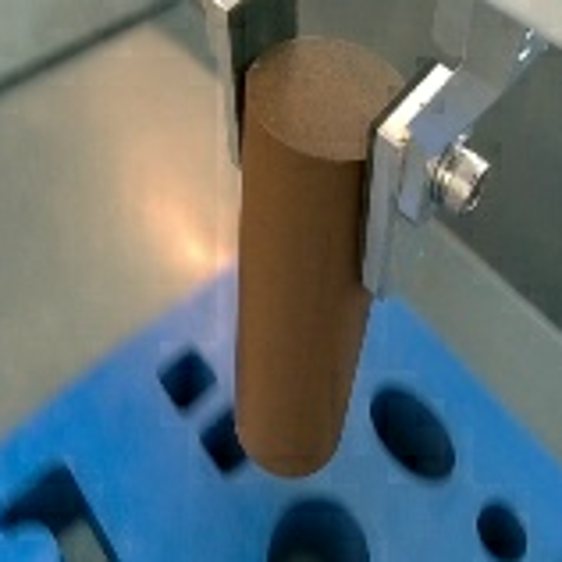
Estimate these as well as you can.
> Pixel column 211, row 478 is how far from pixel column 115, row 332 in millimeters?
128 millimetres
> Of pixel column 425, row 8 and pixel column 289, row 421, which is a longer way from the camera?
pixel column 425, row 8
> How much distance lies between pixel column 289, row 421 and pixel column 23, row 389, point to point in millimeters?
218 millimetres
> Give the depth of pixel column 361, row 144 relative to the camera. Give it in millimeters.
120 millimetres
> Which has the larger depth value, pixel column 211, row 478 or pixel column 23, row 389?
pixel column 23, row 389
> I need to know if pixel column 115, row 332 is closer than 200 millimetres to the camera.
no
